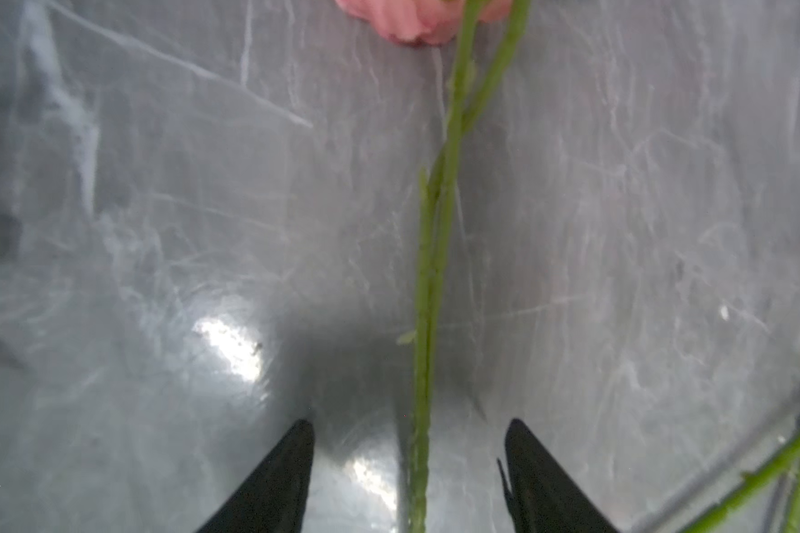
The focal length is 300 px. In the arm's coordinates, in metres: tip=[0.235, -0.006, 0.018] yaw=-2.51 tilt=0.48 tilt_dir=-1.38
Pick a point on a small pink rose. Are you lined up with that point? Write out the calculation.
Small pink rose: at (409, 16)
Going straight down, the gripper lands at: (410, 421)
Gap right in the image ≈ -0.005 m
Gap up in the image ≈ 0.112 m
Image right, in the arm's axes = (cos(yaw), sin(yaw)) = (cos(-2.51), sin(-2.51)) = (-0.807, -0.590)
Image up, in the arm's axes = (-sin(yaw), cos(yaw)) = (0.590, -0.807)
Move = gap right × image right + gap up × image up = -0.005 × (-0.807, -0.590) + 0.112 × (0.590, -0.807) = (0.070, -0.087) m
Goal = tip + move = (0.235, -0.006) + (0.070, -0.087) = (0.305, -0.093) m
Distance to move = √(0.070² + (-0.087)²) = 0.112 m
Lined up (within 0.02 m)? 0.112 ≥ 0.02, so no
